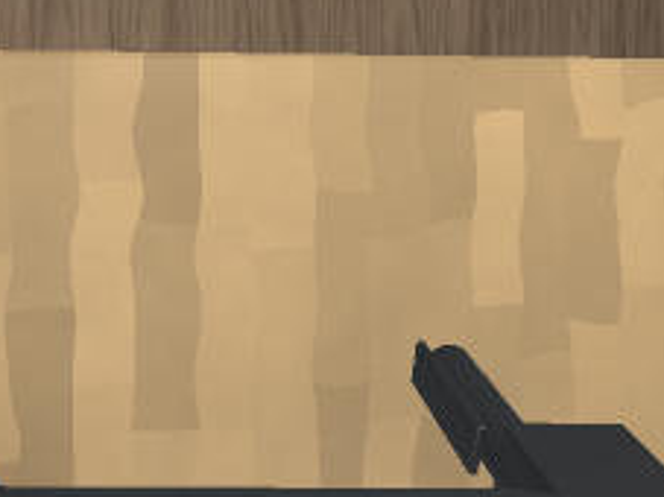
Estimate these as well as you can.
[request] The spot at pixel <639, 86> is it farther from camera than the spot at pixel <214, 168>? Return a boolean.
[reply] true
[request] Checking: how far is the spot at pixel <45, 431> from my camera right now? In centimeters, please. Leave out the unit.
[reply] 20.5
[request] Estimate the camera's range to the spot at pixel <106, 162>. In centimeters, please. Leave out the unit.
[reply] 20.1
